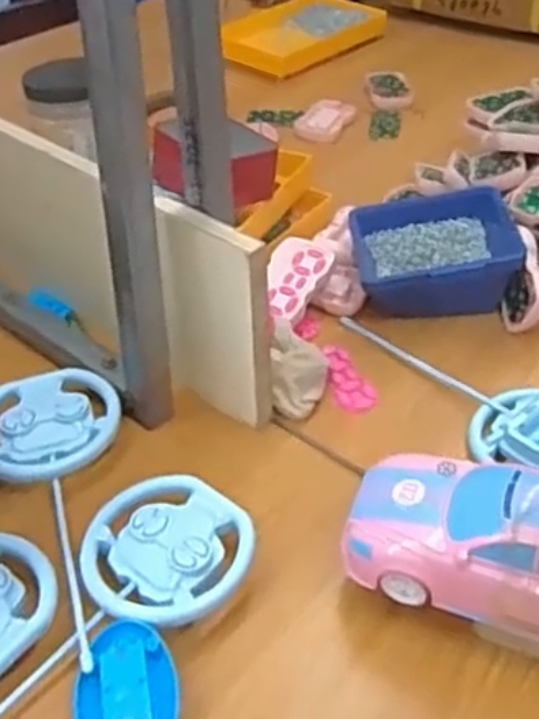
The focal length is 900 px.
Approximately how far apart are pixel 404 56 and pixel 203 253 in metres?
0.710

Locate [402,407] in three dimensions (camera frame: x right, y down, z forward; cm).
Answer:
(10.2, 3.5, 69.5)

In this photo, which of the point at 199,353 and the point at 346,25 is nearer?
the point at 199,353

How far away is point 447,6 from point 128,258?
2.903 ft

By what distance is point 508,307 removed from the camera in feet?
2.476

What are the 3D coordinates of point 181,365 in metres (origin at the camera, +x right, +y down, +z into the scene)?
(-0.066, 0.003, 0.695)

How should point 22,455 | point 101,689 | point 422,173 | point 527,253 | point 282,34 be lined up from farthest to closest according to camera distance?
point 282,34 → point 422,173 → point 527,253 → point 22,455 → point 101,689

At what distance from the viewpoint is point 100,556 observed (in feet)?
1.884

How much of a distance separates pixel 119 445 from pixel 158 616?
0.152 metres

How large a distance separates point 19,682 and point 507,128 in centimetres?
63.6

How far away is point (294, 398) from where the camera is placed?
2.190ft

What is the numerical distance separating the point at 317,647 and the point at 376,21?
0.967 metres

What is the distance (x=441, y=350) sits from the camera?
2.425 feet

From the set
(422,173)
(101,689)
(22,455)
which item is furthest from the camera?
(422,173)

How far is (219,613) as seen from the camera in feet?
1.868

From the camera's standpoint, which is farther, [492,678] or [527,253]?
[527,253]

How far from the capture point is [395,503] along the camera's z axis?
1.780 ft

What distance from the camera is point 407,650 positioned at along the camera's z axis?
0.555 metres

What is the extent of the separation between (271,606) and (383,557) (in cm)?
8.6

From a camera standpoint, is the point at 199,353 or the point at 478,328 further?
the point at 478,328

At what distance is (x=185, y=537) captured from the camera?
57.6cm

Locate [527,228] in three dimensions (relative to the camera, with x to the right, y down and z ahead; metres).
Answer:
(0.224, -0.113, 0.762)

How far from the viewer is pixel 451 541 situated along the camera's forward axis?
0.513 m
